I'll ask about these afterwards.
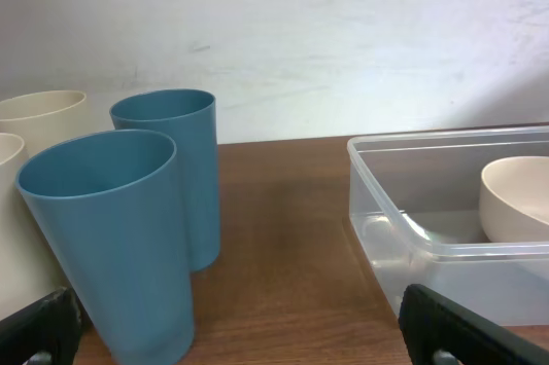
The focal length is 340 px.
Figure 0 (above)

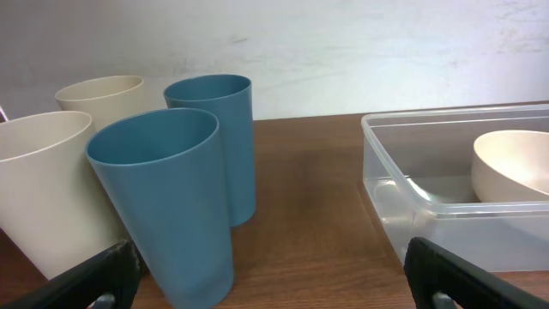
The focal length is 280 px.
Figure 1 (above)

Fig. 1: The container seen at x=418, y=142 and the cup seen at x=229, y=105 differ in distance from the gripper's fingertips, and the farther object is the container.
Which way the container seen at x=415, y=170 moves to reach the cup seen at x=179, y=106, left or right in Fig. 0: left.
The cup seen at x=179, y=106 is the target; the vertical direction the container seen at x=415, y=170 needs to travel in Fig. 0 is up.
